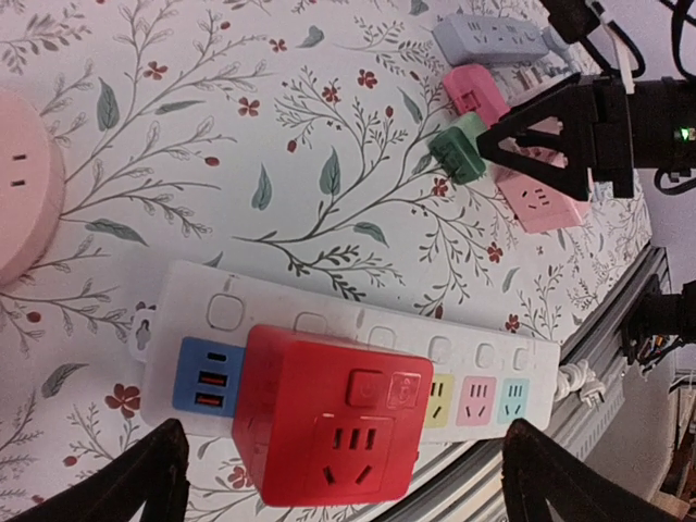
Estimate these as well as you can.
Q: Is the red cube adapter near (330, 419) left or right of the gripper, and by how much? [cm]
A: left: 0.5 cm
Q: From the wrist camera view, how far is the white power strip near (494, 380) from the fingertips?
[1] 17.5 cm
[2] 8.2 cm
[3] 37.4 cm
A: 1
Q: From the fingertips, how far forward (along the gripper axis) is the red cube adapter near (330, 419)? [cm]
A: 1.9 cm
